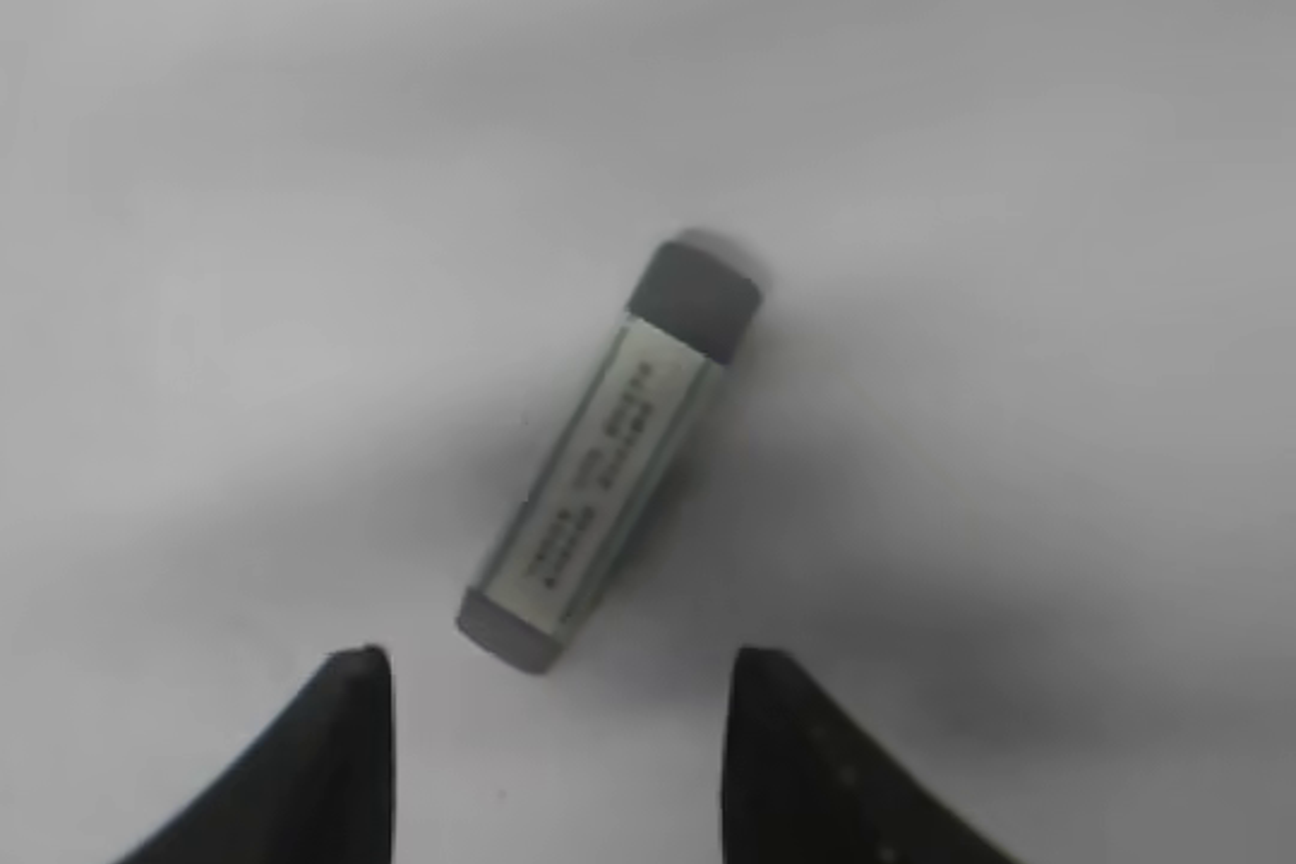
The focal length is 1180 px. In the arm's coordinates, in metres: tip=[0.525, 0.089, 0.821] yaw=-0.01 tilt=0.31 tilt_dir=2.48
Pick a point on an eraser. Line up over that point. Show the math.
Eraser: pixel (610, 452)
Spot straight below the gripper: (634, 611)
Error right in the picture ≈ -0.002 m
Error up in the picture ≈ 0.025 m
Picture right, in the arm's axes = (cos(yaw), sin(yaw)) = (cos(-0.01), sin(-0.01)) = (1.000, -0.010)
Picture up, in the arm's axes = (-sin(yaw), cos(yaw)) = (0.010, 1.000)
Move = error right × picture right + error up × picture up = -0.002 × (1.000, -0.010) + 0.025 × (0.010, 1.000) = (-0.002, 0.025) m
New position = tip + move = (0.525, 0.089) + (-0.002, 0.025) = (0.523, 0.114) m
Length of the move = √((-0.002)² + 0.025²) = 0.025 m
Lined up before the move (within 0.02 m)? 0.025 ≥ 0.02, so no
